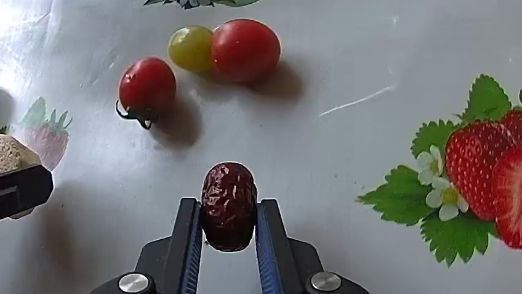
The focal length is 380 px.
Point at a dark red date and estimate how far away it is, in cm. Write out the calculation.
Pixel: (227, 190)
Edges: (228, 162), (228, 251)
Span in the image = 251 - 162 = 89 px
Real span: about 2.9 cm
Distance = focal length * real span / span in the image = 380 * 2.9 / 89 = 12.4 cm
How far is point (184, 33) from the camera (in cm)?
18.7
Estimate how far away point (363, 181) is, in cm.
14.0
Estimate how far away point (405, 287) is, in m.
0.113
